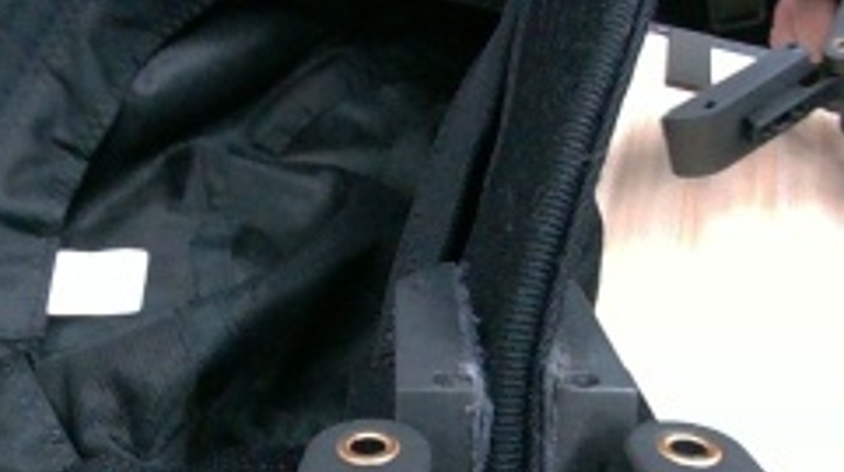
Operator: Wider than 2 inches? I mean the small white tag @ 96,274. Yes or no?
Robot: No
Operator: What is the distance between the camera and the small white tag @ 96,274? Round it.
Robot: 25 centimeters
